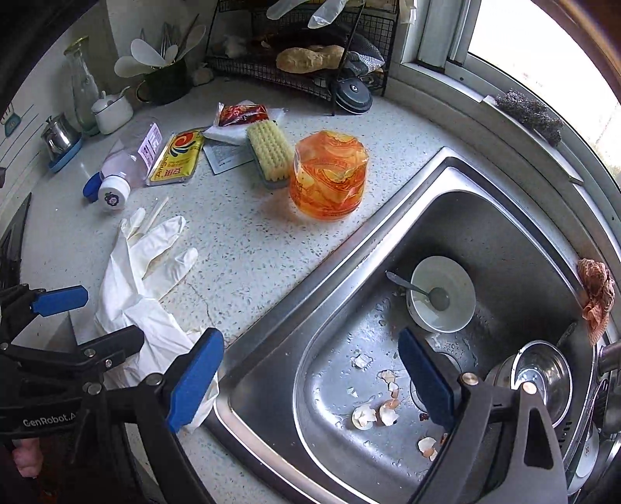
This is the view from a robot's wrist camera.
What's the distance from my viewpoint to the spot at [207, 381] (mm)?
87 millimeters.

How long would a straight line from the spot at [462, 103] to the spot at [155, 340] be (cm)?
48 centimeters.

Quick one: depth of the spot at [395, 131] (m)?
0.28 meters.

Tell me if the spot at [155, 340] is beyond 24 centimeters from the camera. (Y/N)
N.

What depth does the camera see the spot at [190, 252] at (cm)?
18 centimeters.

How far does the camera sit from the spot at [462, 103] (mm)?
250 millimeters.

